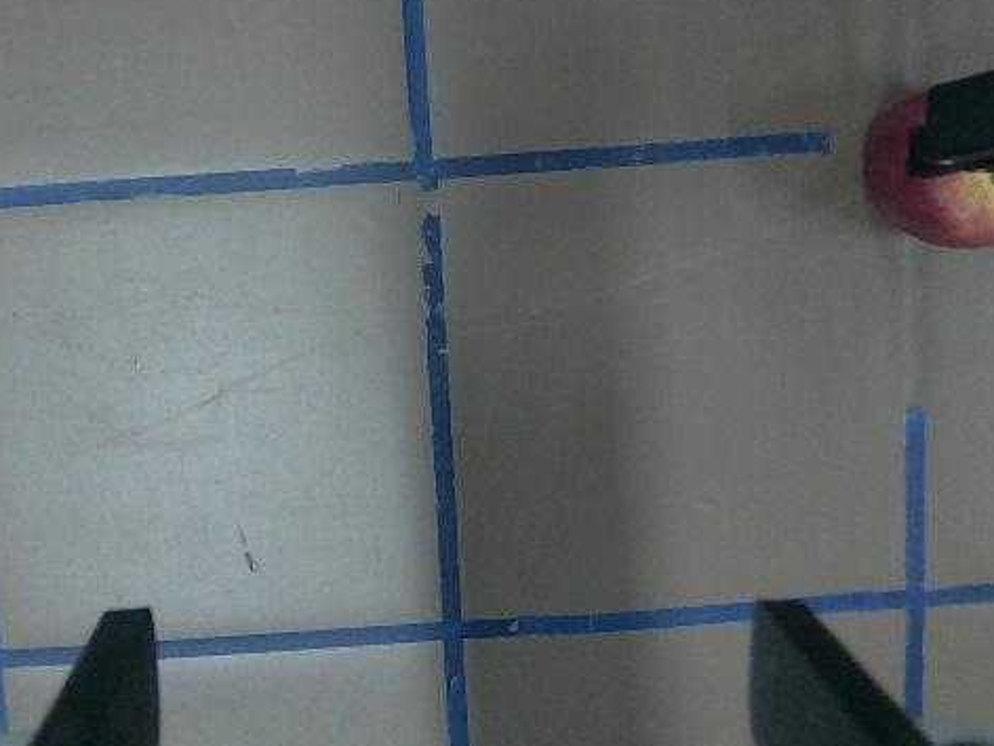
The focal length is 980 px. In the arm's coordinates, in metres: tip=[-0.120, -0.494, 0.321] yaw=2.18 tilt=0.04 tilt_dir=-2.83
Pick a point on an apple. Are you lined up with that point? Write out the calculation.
Apple: pixel (959, 209)
Spot straight below the gripper: (395, 339)
Offset right in the image ≈ 0.242 m
Offset up in the image ≈ 0.060 m
Image right, in the arm's axes = (cos(yaw), sin(yaw)) = (cos(2.18), sin(2.18)) = (-0.572, 0.820)
Image up, in the arm's axes = (-sin(yaw), cos(yaw)) = (-0.820, -0.572)
Move = offset right · image right + offset up · image up = 0.242 · (-0.572, 0.820) + 0.060 · (-0.820, -0.572) = (-0.188, 0.164) m
Goal = tip + move = (-0.120, -0.494) + (-0.188, 0.164) = (-0.308, -0.330) m
Distance to move = √((-0.188)² + 0.164²) = 0.249 m
Lined up (within 0.02 m)? 0.249 ≥ 0.02, so no
